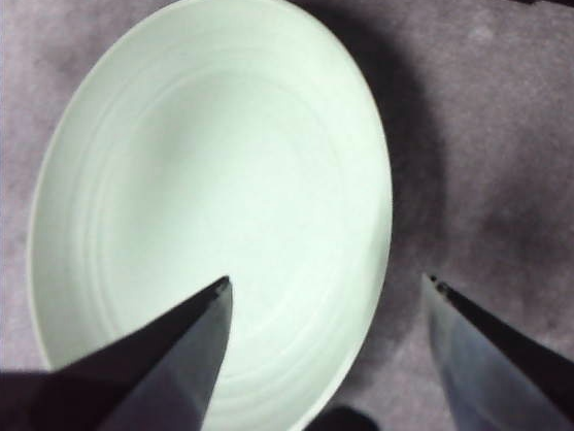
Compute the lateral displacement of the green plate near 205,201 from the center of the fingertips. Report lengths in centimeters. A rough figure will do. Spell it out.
Left by six centimetres.
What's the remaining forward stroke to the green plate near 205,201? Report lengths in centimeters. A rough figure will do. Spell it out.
Ten centimetres.
